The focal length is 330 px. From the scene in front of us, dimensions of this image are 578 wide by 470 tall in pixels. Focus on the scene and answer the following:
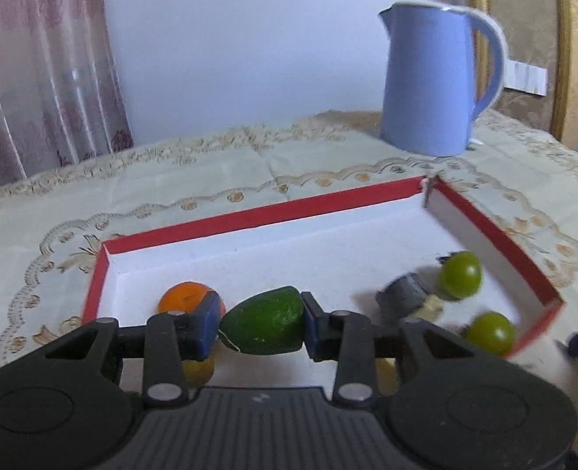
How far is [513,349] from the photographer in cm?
14.6

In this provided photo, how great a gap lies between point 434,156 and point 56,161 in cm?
102.4

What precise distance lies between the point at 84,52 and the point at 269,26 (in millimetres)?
669

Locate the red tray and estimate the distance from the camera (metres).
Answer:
(493, 227), 0.235 metres

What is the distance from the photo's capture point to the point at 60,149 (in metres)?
0.85

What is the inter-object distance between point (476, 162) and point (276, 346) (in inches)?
17.26

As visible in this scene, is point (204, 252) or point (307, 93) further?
point (307, 93)

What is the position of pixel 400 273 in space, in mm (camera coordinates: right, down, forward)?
(88, 30, 245)

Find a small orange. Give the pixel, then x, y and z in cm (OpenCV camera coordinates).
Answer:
(187,295), at (-6.0, 3.7, 18.7)

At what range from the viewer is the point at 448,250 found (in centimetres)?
26.3

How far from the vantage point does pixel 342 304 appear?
0.22m

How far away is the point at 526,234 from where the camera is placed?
0.28 metres

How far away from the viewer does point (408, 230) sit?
0.28 m

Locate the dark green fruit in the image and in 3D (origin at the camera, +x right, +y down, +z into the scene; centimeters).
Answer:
(263, 327), at (-1.0, 3.8, 12.8)

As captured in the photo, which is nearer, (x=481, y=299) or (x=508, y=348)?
(x=508, y=348)

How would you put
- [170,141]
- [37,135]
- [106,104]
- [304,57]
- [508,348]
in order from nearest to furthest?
1. [508,348]
2. [170,141]
3. [37,135]
4. [304,57]
5. [106,104]

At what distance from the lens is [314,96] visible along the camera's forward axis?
3.341 ft

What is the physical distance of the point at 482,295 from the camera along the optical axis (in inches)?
8.65

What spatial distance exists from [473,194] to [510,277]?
0.518 feet

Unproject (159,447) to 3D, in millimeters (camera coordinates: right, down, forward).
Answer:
(-21, 37, 44)
